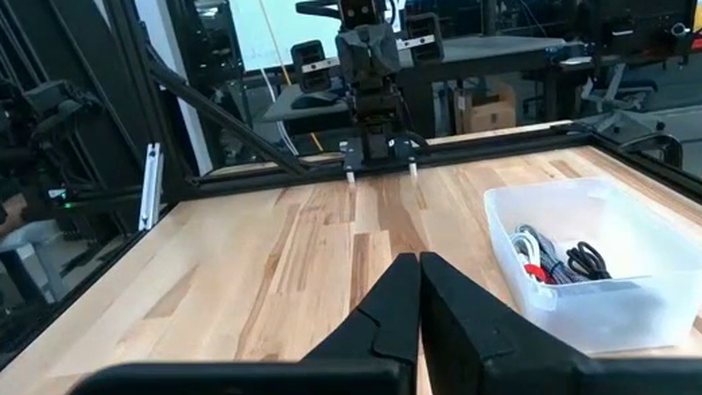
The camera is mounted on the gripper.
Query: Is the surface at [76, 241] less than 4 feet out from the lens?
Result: No
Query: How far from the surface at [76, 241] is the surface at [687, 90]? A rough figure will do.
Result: 14 feet
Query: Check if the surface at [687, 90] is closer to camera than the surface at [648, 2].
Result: No
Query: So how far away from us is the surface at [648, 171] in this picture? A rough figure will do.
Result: 2 feet
